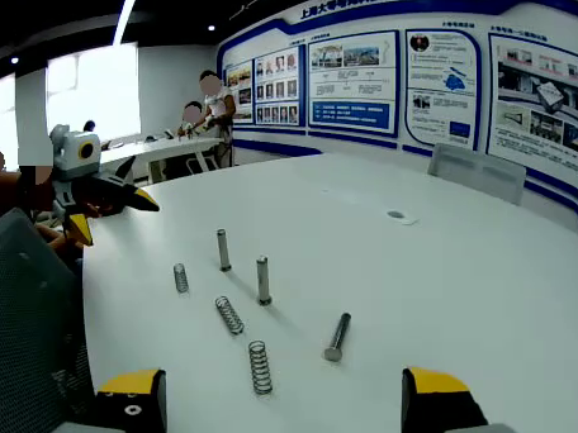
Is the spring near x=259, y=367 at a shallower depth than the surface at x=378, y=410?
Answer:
No
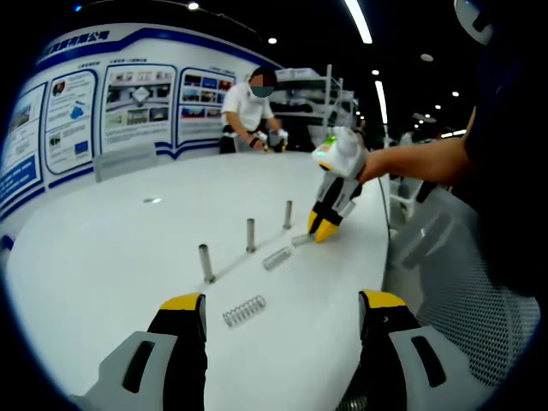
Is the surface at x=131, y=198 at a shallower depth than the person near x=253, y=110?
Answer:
Yes
